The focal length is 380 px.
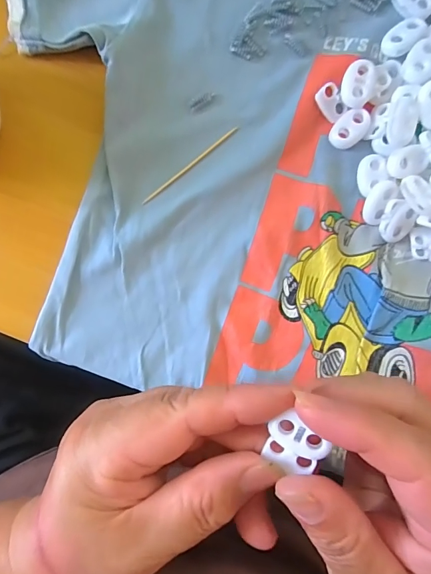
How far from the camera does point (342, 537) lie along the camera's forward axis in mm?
126

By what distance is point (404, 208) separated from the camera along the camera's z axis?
20.4 cm

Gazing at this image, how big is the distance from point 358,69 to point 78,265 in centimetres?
17.3

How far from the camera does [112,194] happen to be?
0.20m

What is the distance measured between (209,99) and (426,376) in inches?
7.45

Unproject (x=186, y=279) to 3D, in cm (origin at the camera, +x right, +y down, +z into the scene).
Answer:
(-1.6, -0.4, 20.8)

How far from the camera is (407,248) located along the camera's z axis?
21.5 centimetres

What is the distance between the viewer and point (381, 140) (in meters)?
0.21

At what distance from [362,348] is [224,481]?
117mm

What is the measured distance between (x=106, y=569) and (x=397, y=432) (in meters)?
0.11

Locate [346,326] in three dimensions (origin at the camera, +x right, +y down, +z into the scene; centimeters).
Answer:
(7.1, 2.2, 21.3)

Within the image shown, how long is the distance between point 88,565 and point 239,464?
0.212 ft

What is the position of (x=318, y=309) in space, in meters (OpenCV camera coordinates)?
(0.055, 0.013, 0.212)

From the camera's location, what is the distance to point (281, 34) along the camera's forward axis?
0.21 meters

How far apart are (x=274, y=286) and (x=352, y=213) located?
5.6 centimetres

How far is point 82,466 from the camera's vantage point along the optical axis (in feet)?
0.41

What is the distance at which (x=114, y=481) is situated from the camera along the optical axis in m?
0.12

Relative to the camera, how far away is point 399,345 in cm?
21.3
